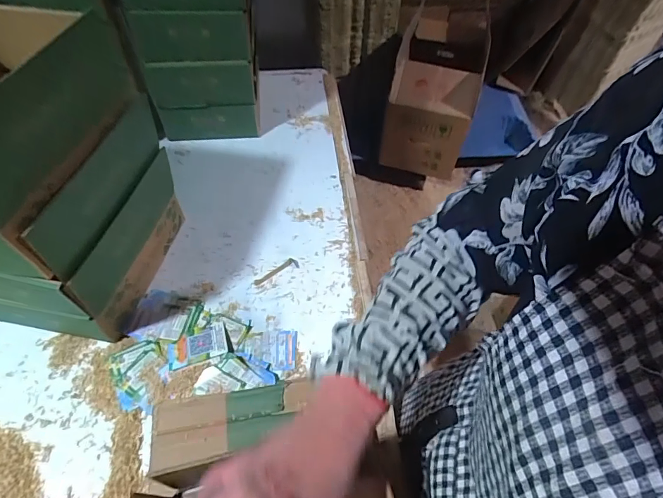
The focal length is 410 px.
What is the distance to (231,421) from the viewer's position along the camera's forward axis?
0.559 m

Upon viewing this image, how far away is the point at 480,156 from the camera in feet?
8.077

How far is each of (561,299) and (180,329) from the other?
57.7 centimetres

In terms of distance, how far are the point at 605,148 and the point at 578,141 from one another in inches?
0.57

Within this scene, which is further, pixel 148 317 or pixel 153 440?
pixel 148 317

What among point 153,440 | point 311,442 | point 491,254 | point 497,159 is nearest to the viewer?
point 311,442

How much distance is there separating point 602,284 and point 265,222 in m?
0.655

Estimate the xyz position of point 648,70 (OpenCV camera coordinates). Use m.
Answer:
(0.164, -0.092, 0.211)

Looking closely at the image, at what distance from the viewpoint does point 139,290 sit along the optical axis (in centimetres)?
66.7

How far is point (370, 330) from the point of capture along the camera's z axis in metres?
0.348

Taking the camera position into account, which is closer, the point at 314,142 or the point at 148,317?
the point at 148,317

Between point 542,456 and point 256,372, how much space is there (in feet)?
1.481

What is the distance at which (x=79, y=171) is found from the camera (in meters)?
0.500

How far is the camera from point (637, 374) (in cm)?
19.1

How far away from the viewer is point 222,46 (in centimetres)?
85.3

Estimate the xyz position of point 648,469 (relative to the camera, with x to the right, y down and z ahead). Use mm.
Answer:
(143, 99, 184)

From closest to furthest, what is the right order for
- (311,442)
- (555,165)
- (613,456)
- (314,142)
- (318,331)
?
(613,456), (555,165), (311,442), (318,331), (314,142)

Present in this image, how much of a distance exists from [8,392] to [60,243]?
30.1 centimetres

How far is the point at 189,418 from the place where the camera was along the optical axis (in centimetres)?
56.2

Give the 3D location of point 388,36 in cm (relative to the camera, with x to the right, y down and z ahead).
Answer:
(33.7, -125.6, 243.5)

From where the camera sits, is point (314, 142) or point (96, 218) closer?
point (96, 218)

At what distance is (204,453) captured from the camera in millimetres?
531

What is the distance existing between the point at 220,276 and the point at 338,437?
1.596 feet
